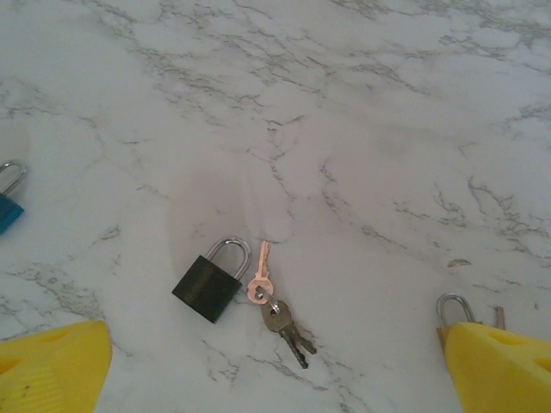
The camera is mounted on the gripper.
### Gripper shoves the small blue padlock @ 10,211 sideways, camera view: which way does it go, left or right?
Left.

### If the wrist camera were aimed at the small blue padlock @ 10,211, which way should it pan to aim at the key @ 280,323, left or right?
Right.

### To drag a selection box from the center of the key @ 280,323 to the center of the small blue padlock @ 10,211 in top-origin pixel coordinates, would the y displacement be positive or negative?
Negative.

